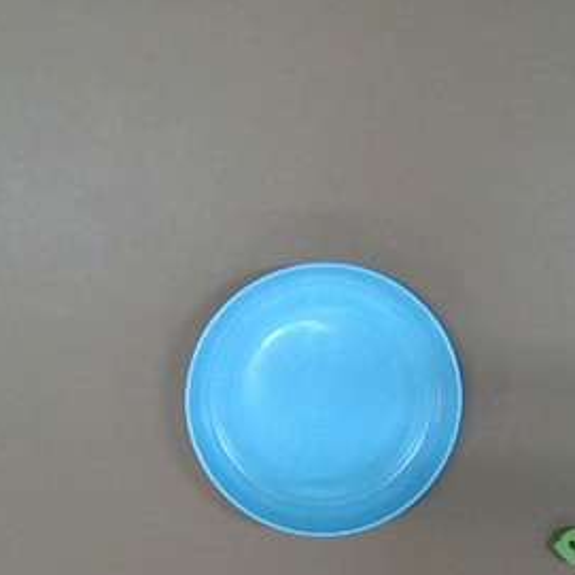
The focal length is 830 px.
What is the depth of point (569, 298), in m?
0.620
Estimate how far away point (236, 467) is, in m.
0.611
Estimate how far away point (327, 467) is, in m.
0.618
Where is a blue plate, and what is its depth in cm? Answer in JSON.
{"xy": [325, 399], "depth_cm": 61.4}
